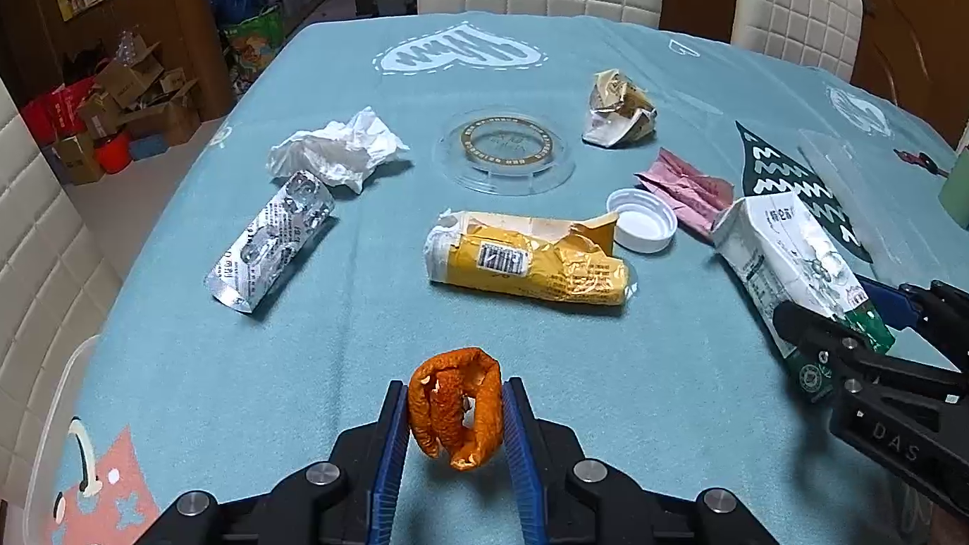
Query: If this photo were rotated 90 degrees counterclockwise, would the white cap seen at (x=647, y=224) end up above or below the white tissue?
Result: above
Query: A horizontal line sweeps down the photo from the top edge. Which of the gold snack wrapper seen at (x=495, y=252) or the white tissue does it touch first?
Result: the white tissue
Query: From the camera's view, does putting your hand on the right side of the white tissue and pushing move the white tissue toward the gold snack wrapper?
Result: no
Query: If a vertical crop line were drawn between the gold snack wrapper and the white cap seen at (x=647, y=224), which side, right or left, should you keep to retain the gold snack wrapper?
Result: left
